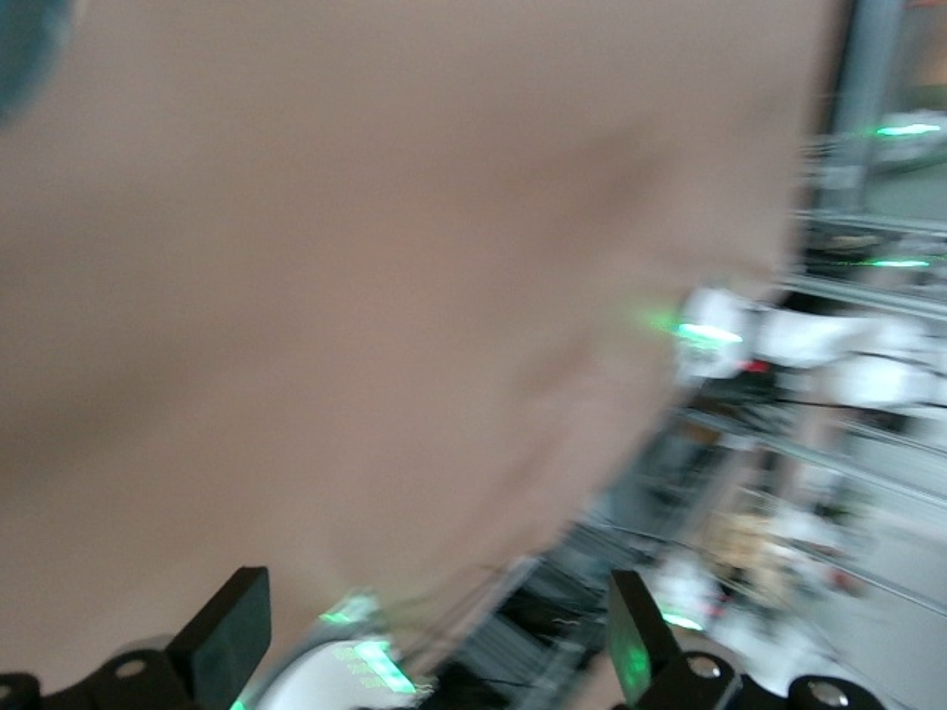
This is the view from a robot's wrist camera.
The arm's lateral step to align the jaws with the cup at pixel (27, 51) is ten inches to the left.
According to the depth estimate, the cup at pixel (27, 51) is thirteen inches from the camera.
